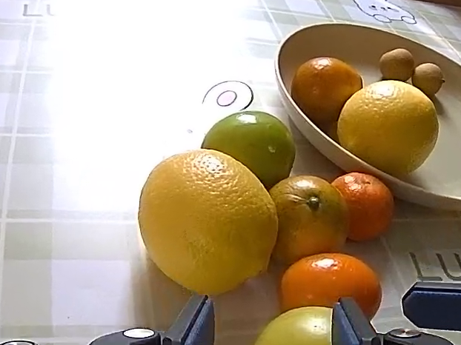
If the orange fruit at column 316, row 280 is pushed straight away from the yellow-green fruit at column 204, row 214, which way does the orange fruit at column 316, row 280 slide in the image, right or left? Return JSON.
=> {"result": "right"}
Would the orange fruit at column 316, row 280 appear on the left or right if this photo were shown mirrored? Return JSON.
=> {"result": "left"}
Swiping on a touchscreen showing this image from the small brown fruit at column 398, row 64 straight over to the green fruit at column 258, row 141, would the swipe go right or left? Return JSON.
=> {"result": "left"}
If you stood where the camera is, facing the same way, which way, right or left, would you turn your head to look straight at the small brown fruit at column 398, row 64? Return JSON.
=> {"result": "right"}
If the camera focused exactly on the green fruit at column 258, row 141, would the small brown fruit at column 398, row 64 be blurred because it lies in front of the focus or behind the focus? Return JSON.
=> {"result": "behind the focus"}
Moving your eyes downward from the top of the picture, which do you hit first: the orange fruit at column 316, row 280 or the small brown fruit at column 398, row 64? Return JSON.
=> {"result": "the small brown fruit"}
